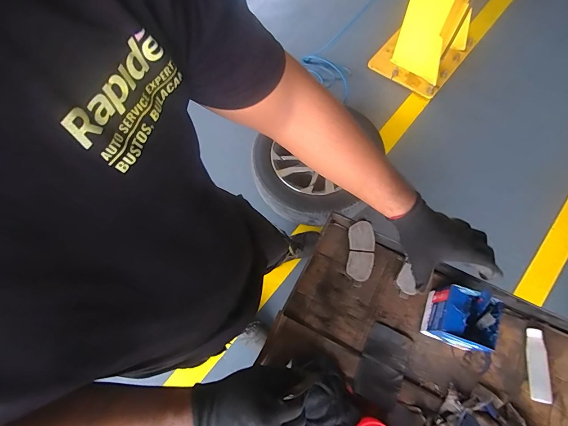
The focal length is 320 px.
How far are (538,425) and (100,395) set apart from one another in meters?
0.63

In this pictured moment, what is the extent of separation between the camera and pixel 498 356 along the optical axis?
53.4 cm

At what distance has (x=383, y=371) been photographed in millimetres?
517

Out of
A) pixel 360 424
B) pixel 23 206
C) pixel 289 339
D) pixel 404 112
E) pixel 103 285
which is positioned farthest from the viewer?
pixel 404 112

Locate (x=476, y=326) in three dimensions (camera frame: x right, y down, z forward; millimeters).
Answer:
(283, 168, 475)

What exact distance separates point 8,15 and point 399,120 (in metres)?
1.97

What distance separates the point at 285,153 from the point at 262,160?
0.11 metres

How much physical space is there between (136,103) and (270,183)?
45.52 inches

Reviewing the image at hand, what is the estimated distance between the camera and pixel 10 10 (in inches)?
6.24

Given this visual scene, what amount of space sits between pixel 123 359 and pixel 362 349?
37.4cm

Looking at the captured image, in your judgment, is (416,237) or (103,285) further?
(416,237)

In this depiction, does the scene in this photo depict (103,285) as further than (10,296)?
Yes

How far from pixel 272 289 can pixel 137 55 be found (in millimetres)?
1224

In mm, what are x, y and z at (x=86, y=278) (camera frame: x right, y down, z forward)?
(-141, 47, 227)

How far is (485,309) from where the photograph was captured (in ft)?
1.57

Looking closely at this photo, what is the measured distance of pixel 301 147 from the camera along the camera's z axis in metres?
0.42

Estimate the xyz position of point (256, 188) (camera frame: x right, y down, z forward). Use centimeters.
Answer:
(-12.5, -10.8, 143.6)

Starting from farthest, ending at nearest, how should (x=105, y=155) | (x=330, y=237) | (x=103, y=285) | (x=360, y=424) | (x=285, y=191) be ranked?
(x=285, y=191) > (x=330, y=237) > (x=360, y=424) > (x=103, y=285) > (x=105, y=155)

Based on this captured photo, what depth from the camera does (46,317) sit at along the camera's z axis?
0.21 m

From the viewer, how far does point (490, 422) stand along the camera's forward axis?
48.7cm

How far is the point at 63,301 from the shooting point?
0.22 metres

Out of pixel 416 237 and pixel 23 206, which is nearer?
pixel 23 206

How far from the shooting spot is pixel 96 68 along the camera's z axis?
0.623 ft
